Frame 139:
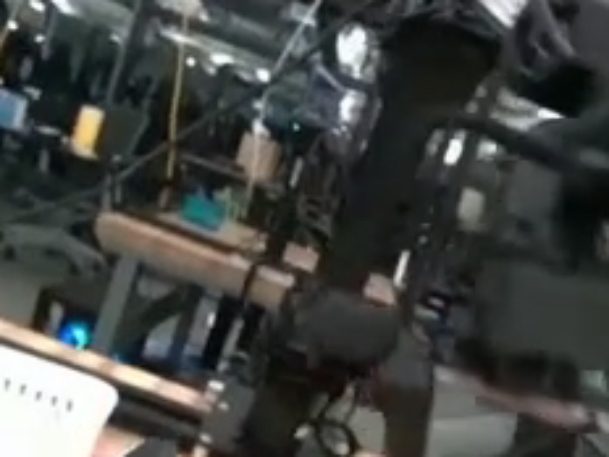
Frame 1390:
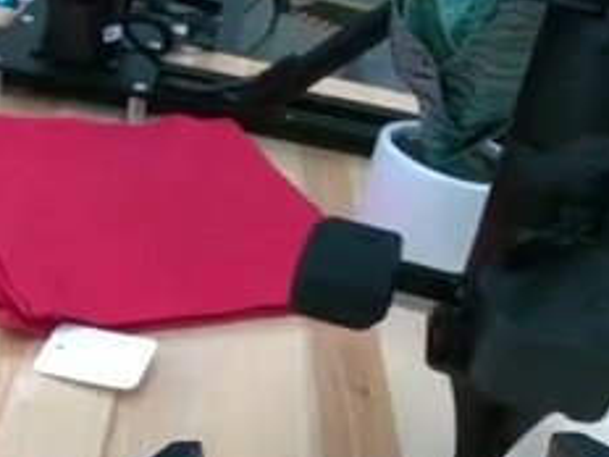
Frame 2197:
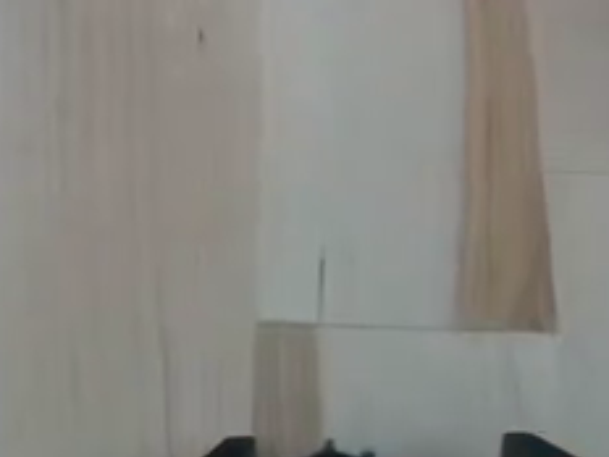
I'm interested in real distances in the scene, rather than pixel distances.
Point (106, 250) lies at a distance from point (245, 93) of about 3.2 cm.
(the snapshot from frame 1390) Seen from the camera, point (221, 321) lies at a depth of 44.6 cm.
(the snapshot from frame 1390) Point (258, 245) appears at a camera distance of 51.0 cm.
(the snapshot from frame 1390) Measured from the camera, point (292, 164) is 65.4 cm away.
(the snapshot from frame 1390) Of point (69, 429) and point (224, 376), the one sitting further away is point (224, 376).
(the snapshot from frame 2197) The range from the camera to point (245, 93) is 13.0 cm.
